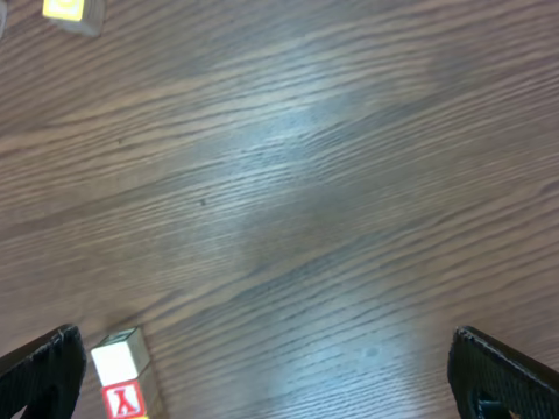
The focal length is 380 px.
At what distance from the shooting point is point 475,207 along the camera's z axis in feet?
0.976

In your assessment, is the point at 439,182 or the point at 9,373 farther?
the point at 439,182

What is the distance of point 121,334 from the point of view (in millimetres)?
305

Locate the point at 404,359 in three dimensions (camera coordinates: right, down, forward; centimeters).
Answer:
(10.1, 12.1, 30.9)

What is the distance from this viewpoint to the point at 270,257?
0.306 m

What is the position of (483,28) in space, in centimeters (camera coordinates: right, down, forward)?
(15.3, -13.6, 28.7)

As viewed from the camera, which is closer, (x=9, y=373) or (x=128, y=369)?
(x=9, y=373)

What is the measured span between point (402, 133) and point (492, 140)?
0.223ft

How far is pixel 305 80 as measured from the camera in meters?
0.294

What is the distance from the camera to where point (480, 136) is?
0.293 meters

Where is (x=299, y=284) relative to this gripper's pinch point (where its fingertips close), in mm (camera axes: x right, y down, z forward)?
(20, 26, 212)

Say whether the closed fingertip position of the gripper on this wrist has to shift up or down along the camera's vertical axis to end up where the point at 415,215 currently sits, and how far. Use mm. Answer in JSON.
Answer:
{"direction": "up", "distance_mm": 29}

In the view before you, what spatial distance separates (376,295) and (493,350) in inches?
9.08

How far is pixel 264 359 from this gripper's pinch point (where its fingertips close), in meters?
0.235

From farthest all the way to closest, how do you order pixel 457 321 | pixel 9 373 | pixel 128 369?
pixel 457 321 > pixel 128 369 > pixel 9 373

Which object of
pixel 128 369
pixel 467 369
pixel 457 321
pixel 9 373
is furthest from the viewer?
pixel 457 321

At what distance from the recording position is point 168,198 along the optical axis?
0.304 metres

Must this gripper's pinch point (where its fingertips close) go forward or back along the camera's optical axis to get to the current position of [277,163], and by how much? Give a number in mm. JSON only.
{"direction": "forward", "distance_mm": 205}

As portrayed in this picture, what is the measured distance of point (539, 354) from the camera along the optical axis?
1.001ft

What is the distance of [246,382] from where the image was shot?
31.4cm

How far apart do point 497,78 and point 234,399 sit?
330mm

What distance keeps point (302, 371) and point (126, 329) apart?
151mm

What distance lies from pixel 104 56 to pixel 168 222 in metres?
0.144

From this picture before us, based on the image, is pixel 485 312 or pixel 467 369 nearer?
pixel 467 369

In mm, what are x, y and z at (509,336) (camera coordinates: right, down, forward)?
(182, 101, 305)

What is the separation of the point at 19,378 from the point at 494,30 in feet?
1.133

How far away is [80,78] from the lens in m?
0.298
